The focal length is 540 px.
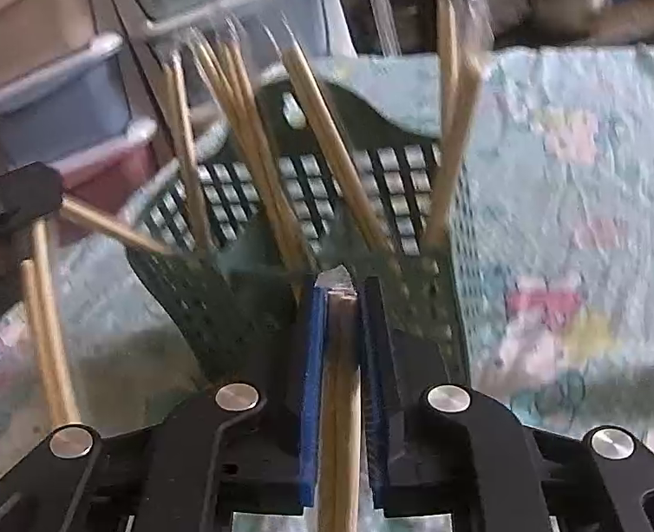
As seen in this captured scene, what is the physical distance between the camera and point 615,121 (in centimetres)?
41.9

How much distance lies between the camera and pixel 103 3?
736 millimetres

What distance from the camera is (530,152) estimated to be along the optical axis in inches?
16.74

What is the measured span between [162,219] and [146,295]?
15.0cm

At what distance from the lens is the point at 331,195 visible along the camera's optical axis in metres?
0.30

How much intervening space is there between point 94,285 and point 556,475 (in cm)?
45.6

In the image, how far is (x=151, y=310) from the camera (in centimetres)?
41.0

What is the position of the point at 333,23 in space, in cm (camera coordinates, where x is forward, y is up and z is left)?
(82.9, 40.3, -1.0)

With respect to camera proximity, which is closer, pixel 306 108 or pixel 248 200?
pixel 306 108

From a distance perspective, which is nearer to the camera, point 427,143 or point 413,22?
point 427,143

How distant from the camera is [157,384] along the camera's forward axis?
0.34 metres

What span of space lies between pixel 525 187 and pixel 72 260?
1.400ft

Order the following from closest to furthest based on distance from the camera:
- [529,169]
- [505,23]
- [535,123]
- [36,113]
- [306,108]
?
[306,108], [529,169], [535,123], [36,113], [505,23]

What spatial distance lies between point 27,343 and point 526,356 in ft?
1.31

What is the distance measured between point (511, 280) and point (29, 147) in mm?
824

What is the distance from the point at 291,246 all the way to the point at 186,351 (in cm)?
12.4

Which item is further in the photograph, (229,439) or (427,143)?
(427,143)

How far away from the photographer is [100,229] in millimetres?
255

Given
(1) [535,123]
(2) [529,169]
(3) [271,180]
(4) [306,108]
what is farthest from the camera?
(1) [535,123]

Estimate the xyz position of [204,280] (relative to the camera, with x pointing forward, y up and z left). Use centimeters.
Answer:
(27.4, -0.9, 6.4)

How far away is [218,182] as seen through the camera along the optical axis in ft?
1.04

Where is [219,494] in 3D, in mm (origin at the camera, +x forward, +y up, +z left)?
(71, -33, 15)

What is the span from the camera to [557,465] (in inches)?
2.85
